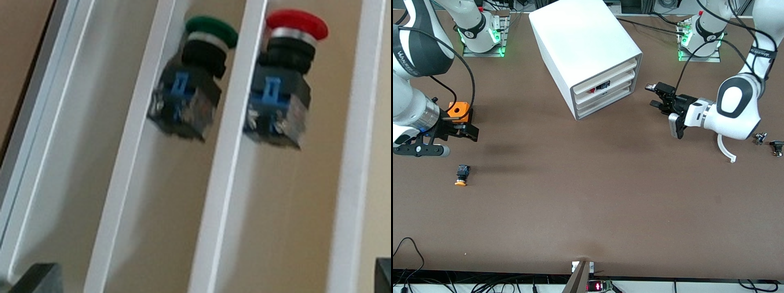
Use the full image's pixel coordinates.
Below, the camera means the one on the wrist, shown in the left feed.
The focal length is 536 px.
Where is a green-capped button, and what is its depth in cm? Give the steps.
Pixel: (199, 78)
Edges: (173, 136), (212, 18)
Apparent span = sqrt((212 - 173)^2 + (136 - 18)^2) = 124 px
Real span: about 8.0 cm
Depth = focal length * real span / apparent span = 536 * 8.0 / 124 = 34.6 cm
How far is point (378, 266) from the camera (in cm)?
14.3
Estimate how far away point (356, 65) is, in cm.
27.9
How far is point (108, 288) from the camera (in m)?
0.29
